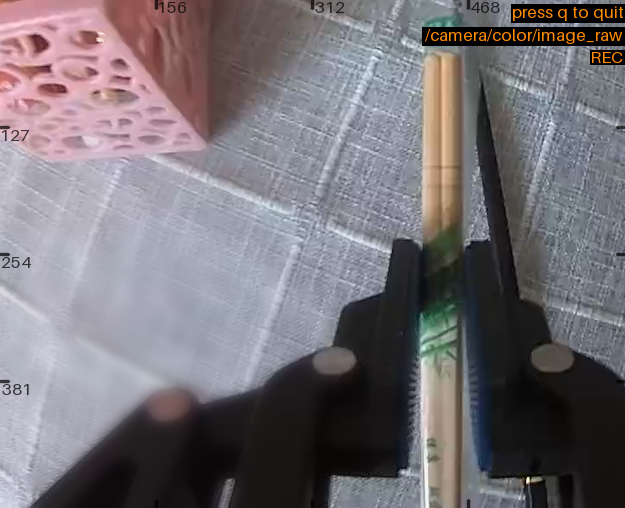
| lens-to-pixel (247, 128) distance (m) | 0.183 |
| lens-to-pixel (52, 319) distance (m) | 0.182 |
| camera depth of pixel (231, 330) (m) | 0.178 |
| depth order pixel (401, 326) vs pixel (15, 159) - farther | pixel (15, 159) |
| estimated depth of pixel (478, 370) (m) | 0.080 |
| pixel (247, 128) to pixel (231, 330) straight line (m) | 0.069 |
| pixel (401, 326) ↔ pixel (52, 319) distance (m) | 0.146 |
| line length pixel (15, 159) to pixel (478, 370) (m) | 0.187 |
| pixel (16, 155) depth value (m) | 0.187 |
